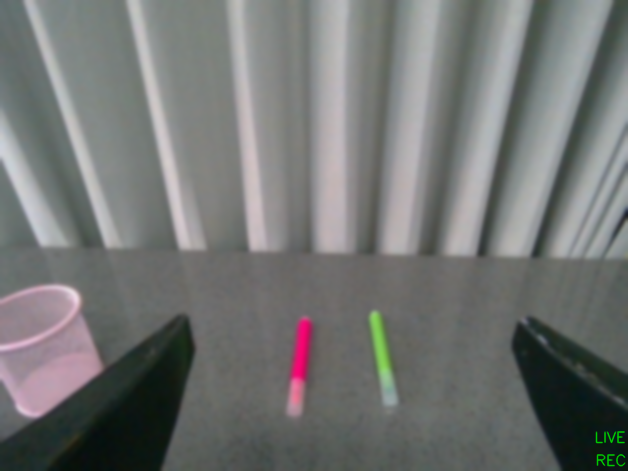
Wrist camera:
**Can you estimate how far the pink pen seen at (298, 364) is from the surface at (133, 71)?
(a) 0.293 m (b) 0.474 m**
b

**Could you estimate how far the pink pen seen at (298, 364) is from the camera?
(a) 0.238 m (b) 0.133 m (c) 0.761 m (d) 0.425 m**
d

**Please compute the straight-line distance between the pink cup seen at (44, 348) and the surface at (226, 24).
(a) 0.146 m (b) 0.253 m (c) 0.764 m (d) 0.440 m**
d

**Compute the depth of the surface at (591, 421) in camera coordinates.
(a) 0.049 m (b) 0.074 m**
b

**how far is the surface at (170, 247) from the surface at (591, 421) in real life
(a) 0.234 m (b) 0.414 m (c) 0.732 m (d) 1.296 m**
c

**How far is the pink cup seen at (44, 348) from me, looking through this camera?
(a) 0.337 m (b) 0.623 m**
a

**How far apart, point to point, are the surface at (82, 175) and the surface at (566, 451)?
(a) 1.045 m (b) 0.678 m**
b

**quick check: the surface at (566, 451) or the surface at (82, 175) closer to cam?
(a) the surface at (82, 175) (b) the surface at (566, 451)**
b

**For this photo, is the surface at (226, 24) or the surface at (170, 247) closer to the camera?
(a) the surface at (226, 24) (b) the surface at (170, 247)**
a

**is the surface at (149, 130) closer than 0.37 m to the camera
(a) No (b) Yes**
a

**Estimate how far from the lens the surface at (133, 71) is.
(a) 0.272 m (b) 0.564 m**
b

